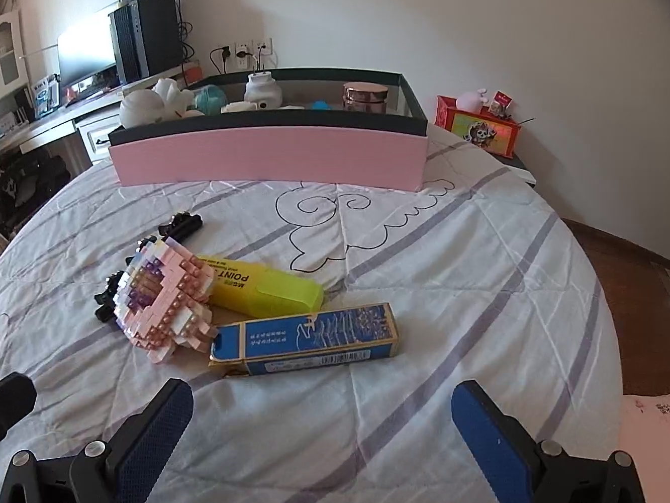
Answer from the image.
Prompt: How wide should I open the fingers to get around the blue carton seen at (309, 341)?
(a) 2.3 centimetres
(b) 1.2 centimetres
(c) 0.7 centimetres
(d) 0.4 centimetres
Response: a

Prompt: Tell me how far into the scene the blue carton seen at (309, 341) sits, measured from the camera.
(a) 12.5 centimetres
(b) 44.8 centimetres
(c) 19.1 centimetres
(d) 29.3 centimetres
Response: a

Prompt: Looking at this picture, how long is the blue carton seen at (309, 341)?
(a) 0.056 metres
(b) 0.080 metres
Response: b

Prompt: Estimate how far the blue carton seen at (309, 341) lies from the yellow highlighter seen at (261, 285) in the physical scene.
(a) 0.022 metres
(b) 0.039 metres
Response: b

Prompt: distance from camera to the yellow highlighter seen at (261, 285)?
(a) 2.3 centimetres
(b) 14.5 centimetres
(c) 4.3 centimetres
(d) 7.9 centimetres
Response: b

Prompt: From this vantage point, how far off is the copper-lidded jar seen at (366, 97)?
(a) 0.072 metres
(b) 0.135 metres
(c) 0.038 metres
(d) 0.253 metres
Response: d

